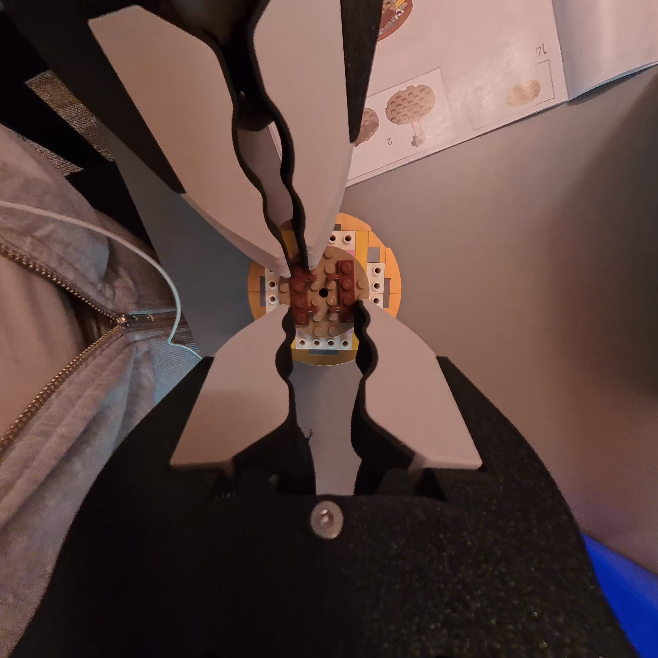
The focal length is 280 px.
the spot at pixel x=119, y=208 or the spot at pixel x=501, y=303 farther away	the spot at pixel x=119, y=208
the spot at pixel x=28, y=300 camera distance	128 millimeters
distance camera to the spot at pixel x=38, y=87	777 millimeters
